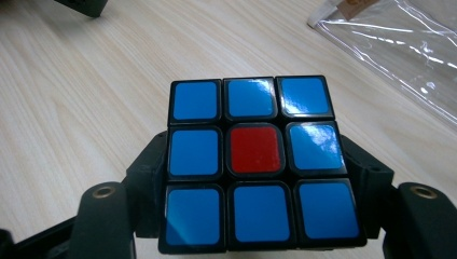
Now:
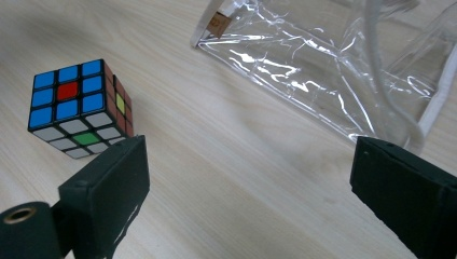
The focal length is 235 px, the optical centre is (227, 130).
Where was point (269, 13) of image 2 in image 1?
[396, 0]
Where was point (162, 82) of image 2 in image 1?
[275, 62]
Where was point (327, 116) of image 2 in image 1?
out of view
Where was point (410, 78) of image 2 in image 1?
out of view
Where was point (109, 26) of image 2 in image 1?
out of view
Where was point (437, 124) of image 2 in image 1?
out of view
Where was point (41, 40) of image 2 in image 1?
out of view
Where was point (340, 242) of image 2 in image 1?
out of view
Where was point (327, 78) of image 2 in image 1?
out of view
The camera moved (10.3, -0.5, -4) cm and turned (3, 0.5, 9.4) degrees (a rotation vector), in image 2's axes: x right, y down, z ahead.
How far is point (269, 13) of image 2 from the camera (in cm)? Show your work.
In image 1: (396, 0)
Lens distortion: small
With the camera's turn undone = (396, 0) rotated by (-3, -0.5, -9.4) degrees = (366, -8)
Parallax in x = 366 - 269 = 97 px
Pixels from centre = 366 - 227 = 139 px
Depth = (focal length · move right - pixels from centre · move ahead) / parallax = (235 · 10.3 - 139 · (-4)) / 97 = (2420.5 - (-556)) / 97 = 2976.5 / 97 = 30.7 cm
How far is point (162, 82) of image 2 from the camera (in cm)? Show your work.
In image 1: (275, 62)
Lens distortion: small
With the camera's turn undone = (275, 62) rotated by (-3, -0.5, -9.4) degrees = (262, 69)
Parallax in x = 262 - 162 = 100 px
Pixels from centre = 262 - 227 = 35 px
Depth = (focal length · move right - pixels from centre · move ahead) / parallax = (235 · 10.3 - 35 · (-4)) / 100 = (2420.5 - (-140)) / 100 = 2560.5 / 100 = 25.6 cm
